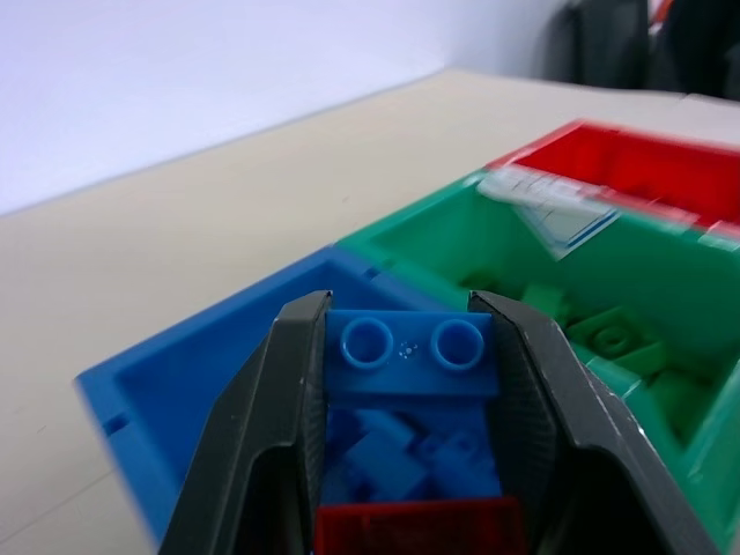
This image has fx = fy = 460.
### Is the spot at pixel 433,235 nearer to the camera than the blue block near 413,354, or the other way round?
The blue block near 413,354.

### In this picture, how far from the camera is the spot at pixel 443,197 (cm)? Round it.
26 cm.

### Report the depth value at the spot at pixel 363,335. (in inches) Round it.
3 in.

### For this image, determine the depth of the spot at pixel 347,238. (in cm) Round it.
22 cm.

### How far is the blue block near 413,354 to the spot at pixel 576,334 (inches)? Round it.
7 in.

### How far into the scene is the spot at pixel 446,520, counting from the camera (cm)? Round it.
7 cm.

